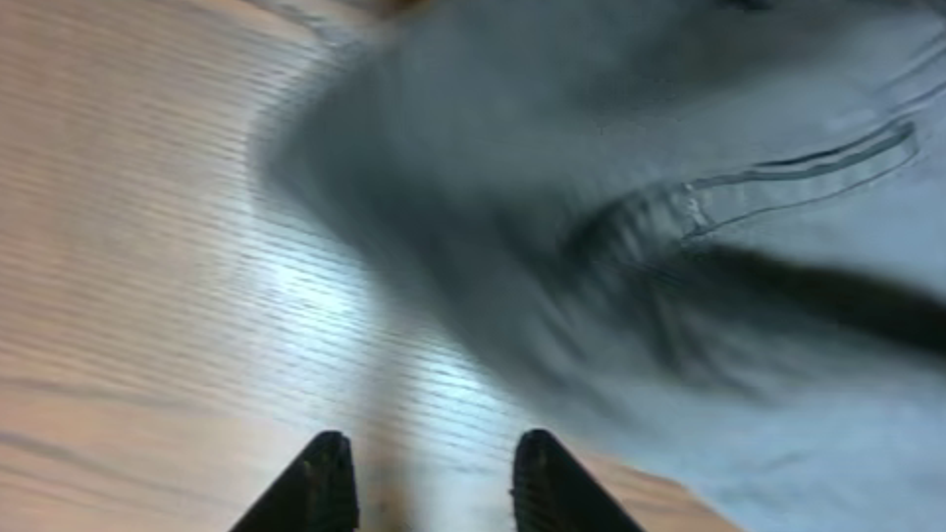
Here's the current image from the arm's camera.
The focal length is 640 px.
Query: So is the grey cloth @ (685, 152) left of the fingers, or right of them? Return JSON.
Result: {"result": "right"}
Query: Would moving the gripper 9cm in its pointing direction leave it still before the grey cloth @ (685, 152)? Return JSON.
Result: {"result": true}
